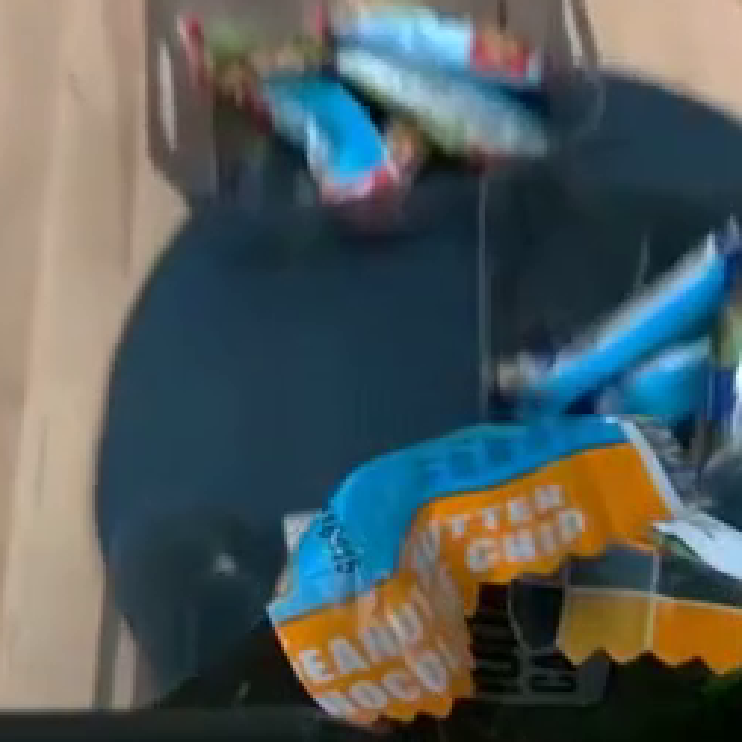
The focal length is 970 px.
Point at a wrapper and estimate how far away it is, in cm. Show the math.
Location: (385, 25)
Endpoints: (328, 7), (541, 68)
Span in pixels = √((541 - 328)² + (68 - 7)²) = 222 px
Physical span ≈ 10.6 cm
Distance from the camera = focal length × physical span / span in pixels = 970 × 10.6 / 222 = 46.3 cm
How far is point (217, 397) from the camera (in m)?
0.446
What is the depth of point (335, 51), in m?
0.459
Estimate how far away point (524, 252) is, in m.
0.441
